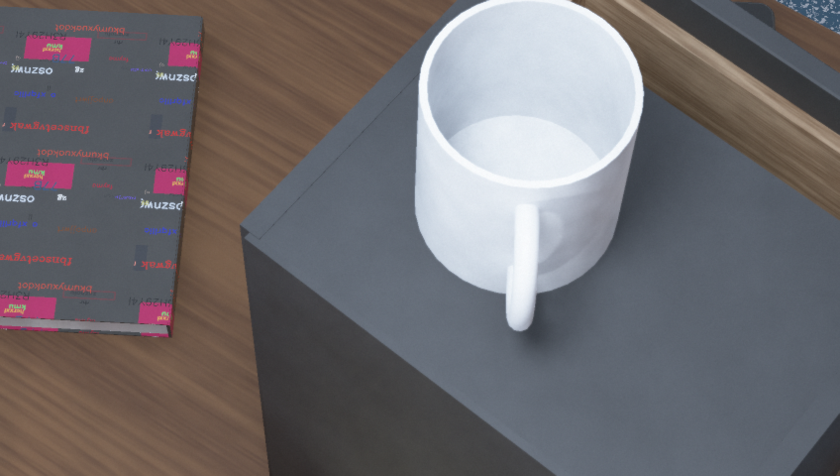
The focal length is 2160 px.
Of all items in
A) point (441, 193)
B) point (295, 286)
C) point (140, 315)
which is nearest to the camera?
point (441, 193)

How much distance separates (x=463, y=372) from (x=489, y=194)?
3.70 inches

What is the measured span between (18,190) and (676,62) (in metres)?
0.44

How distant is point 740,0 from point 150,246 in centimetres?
41.1

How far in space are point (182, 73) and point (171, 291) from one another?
0.483ft

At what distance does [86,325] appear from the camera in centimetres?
126.0

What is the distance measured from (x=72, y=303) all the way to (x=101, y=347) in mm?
31

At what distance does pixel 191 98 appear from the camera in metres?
1.32

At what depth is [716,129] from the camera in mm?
1064

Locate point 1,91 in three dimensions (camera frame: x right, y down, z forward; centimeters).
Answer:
(-25.6, -8.9, 131.7)

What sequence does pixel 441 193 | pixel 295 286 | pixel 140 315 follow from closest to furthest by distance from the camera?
pixel 441 193, pixel 295 286, pixel 140 315

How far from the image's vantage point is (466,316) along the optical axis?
91.9 cm

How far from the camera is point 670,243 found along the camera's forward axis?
0.94 metres

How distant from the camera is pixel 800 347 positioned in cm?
91.6

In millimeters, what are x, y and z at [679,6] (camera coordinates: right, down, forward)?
(123, -110, 1022)

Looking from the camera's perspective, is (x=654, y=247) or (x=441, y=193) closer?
(x=441, y=193)

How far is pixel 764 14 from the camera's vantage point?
136.5cm

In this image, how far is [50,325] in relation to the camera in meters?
1.26

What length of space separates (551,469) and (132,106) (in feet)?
1.69

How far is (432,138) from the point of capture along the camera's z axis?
0.85 m

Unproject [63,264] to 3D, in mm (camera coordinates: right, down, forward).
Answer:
(-209, 15, 1265)

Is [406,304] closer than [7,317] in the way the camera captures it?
Yes

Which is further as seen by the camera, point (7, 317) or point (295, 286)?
point (7, 317)
